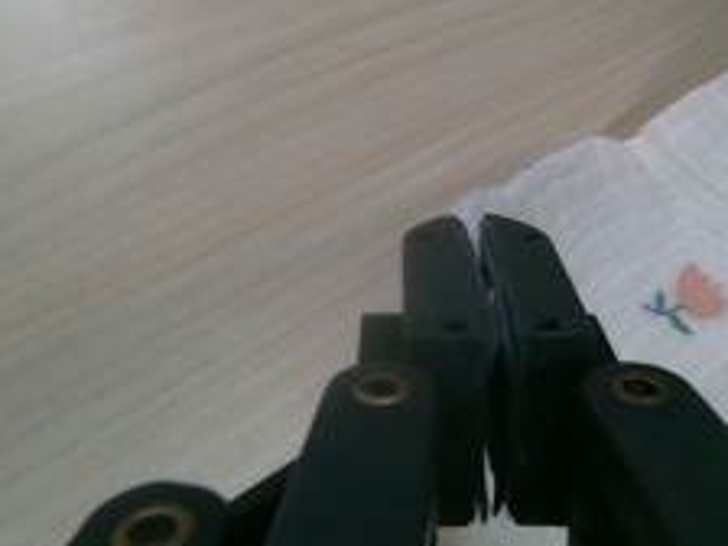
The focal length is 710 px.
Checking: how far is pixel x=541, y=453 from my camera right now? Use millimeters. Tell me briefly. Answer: 78 millimetres from the camera.
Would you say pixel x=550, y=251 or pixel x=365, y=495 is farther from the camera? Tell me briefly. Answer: The more distant is pixel x=550, y=251.
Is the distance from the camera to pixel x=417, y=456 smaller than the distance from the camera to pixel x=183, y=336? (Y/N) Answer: Y
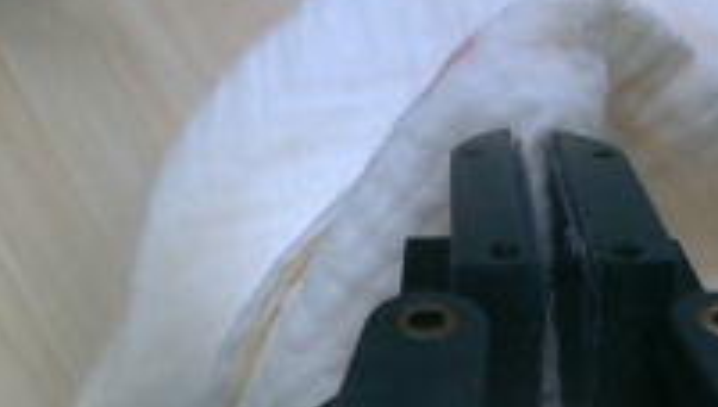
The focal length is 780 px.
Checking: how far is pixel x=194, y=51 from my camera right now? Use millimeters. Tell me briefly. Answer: 238 millimetres from the camera.
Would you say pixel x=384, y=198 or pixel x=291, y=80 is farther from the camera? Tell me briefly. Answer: The more distant is pixel x=291, y=80.
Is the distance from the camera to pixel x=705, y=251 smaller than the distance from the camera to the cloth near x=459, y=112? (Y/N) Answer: N
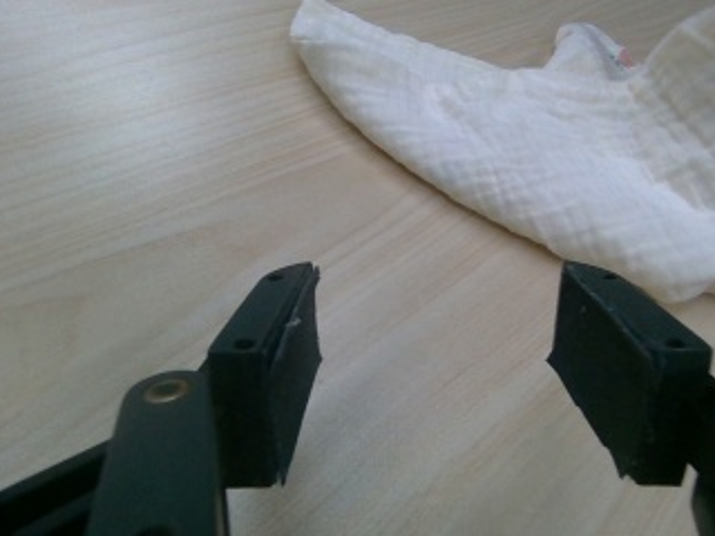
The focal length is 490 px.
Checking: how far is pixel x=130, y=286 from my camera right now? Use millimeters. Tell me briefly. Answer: 154 millimetres from the camera.
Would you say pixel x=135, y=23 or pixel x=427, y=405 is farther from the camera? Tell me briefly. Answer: The more distant is pixel x=135, y=23.
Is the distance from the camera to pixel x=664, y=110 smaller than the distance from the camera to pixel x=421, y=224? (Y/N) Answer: N
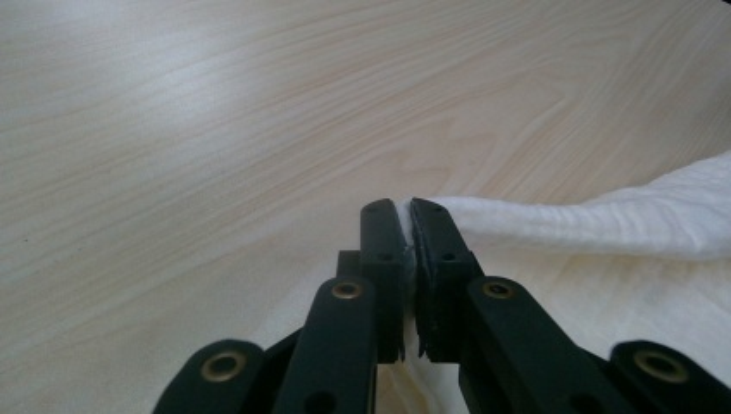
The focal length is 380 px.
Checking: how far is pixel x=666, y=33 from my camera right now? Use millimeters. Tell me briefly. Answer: 312 millimetres from the camera.
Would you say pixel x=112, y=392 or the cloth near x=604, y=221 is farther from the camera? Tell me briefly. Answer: The more distant is the cloth near x=604, y=221.
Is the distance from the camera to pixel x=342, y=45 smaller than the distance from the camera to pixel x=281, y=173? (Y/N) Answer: N
